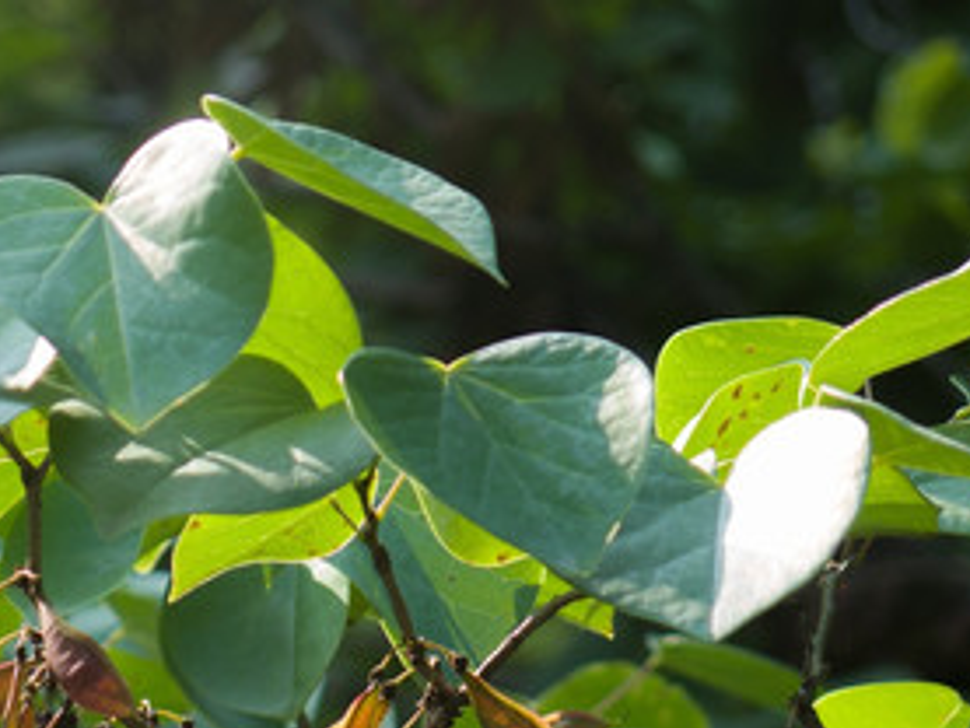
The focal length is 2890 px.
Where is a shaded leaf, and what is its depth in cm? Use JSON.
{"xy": [365, 180], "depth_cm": 61.5}
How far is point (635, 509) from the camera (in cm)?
61.6
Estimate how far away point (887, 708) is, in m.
0.75
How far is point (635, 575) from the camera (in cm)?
59.9
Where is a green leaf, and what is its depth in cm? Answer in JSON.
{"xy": [124, 267], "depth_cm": 60.7}
